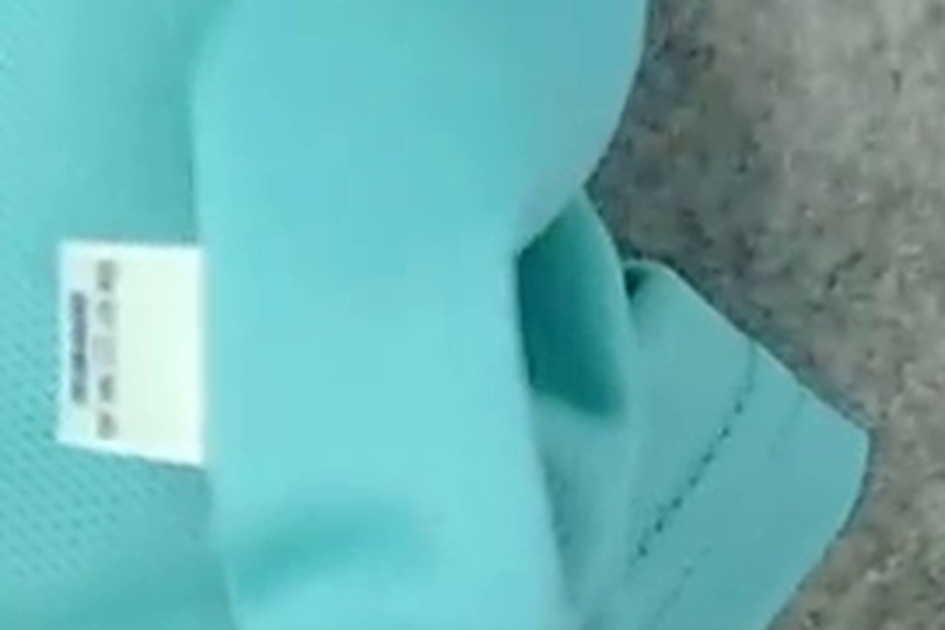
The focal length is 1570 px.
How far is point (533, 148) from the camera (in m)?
0.118
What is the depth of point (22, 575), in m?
0.136
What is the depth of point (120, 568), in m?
0.138
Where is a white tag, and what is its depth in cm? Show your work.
Pixel: (131, 344)
Edges: (131, 243), (131, 456)
Size in pixels = 456 - 243 = 213 px
Real size ≈ 1.8 cm
Distance = focal length * real size / size in pixels = 1570 * 1.8 / 213 = 13.3 cm
